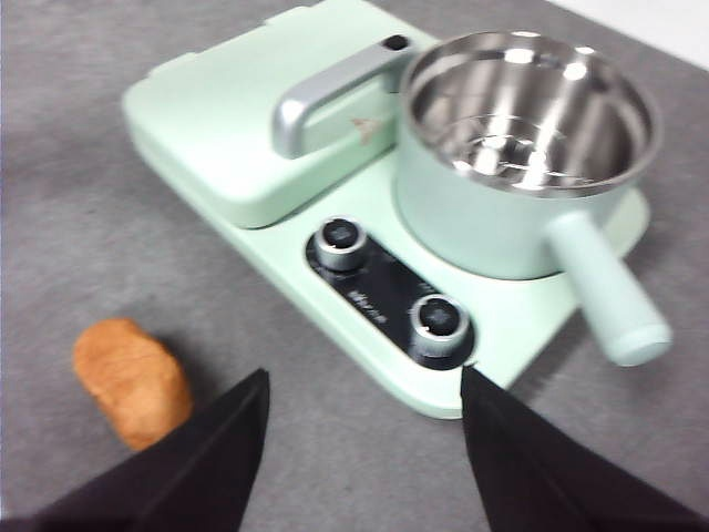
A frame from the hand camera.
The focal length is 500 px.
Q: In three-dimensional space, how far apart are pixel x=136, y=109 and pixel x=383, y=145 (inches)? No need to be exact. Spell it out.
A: seven inches
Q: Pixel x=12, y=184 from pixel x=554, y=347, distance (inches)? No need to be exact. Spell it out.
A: nineteen inches
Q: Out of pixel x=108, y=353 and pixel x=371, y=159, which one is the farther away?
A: pixel x=371, y=159
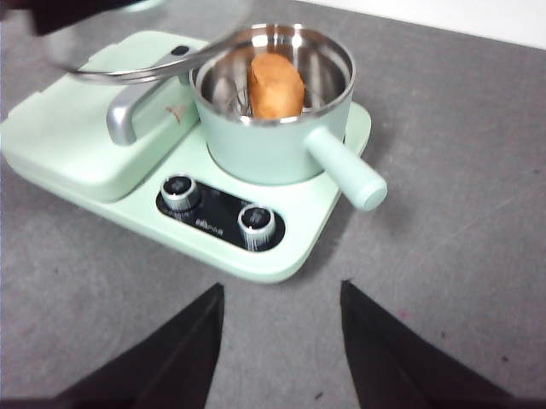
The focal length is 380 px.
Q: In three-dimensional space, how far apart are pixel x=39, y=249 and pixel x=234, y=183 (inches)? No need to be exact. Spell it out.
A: nine inches
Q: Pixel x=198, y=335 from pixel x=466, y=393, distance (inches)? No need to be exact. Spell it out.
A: two inches
